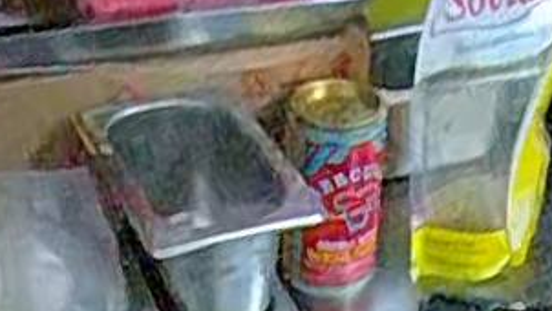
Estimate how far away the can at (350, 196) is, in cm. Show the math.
Edge pixels: (336, 78), (336, 296)
Real size ≈ 15.8 cm
Apparent size = 296 - 78 = 218 px
Focal length ≈ 1180 px
Depth = focal length · real size / apparent size = 1180 · 15.8 / 218 = 85.5 cm
